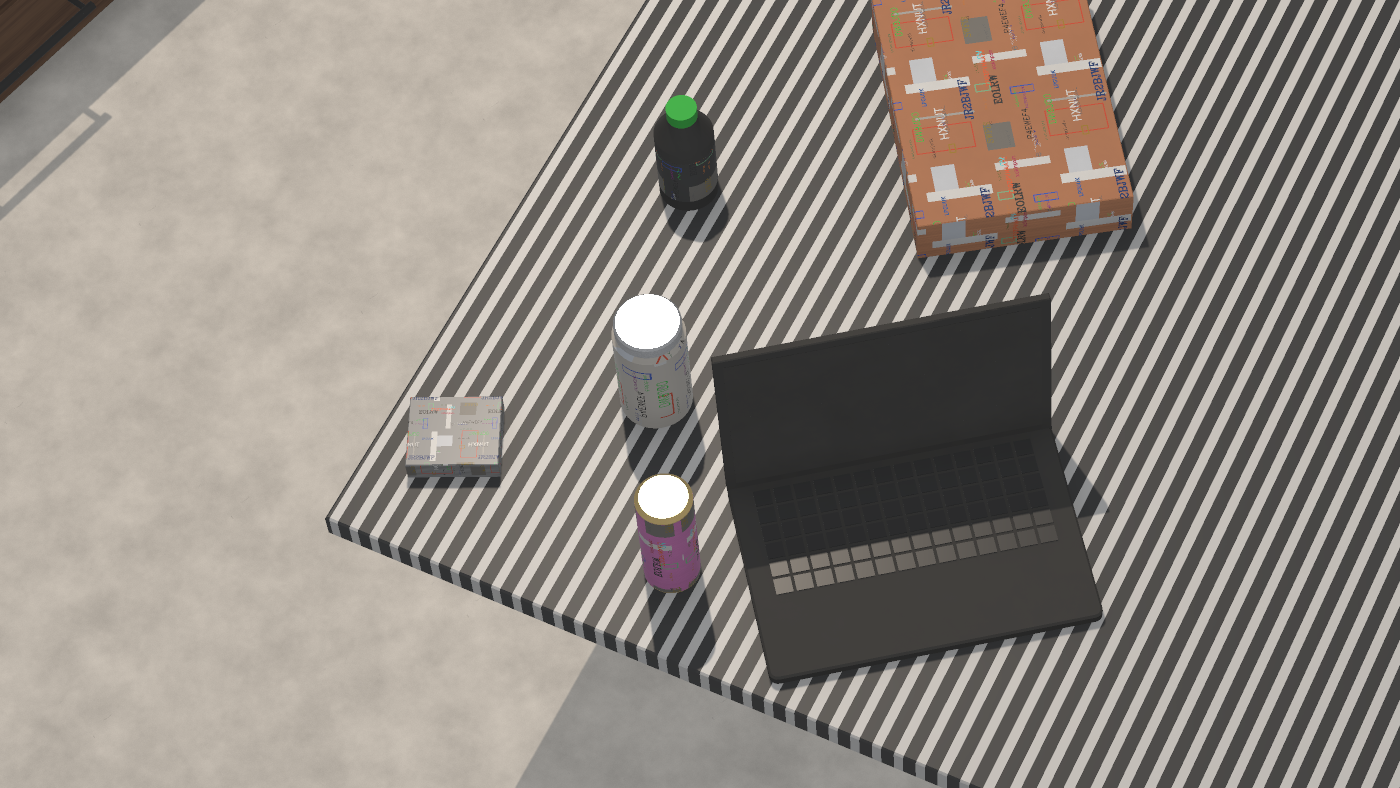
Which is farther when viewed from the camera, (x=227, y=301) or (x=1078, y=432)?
(x=227, y=301)

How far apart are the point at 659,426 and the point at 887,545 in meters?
0.251

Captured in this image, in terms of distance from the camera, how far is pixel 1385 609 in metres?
3.411

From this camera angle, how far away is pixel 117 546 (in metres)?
4.224

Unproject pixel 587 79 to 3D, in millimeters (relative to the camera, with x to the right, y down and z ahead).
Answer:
(-135, -378, 4531)

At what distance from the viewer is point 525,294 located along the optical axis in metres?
3.643

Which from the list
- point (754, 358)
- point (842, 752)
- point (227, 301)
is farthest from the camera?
point (227, 301)

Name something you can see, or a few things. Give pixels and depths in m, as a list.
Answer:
- bottle (685, 155): 3.607 m
- laptop (902, 489): 3.490 m

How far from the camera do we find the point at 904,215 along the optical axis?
366.7 cm

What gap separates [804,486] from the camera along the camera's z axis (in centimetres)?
349.7

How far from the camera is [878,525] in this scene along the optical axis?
3.471 m

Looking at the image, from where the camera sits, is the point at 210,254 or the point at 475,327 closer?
the point at 475,327

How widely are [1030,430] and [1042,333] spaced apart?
0.140 m

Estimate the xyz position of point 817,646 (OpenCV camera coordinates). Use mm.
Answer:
(106, 228, 3409)

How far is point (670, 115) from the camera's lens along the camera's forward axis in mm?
3585

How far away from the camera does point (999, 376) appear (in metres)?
3.443

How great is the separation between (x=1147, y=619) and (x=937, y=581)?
193 millimetres

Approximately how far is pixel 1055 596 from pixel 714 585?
312mm
